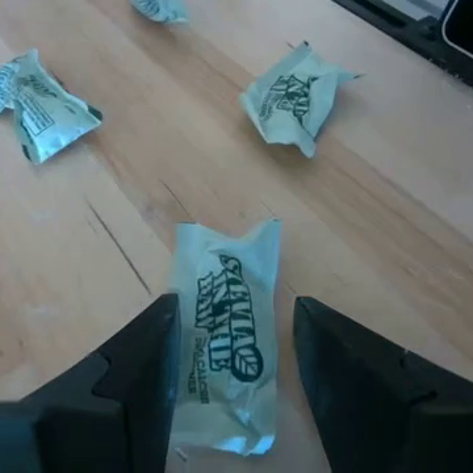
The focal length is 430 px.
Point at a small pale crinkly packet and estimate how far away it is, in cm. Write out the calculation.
Pixel: (288, 100)
Opposite edges: (259, 77), (327, 115)
Size in pixels = √((327 - 259)² + (115 - 77)²) = 78 px
Real size ≈ 2.9 cm
Distance from the camera = focal length · real size / size in pixels = 430 · 2.9 / 78 = 16.0 cm
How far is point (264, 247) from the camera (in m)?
0.117
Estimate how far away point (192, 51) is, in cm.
17.4
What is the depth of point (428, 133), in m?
0.151
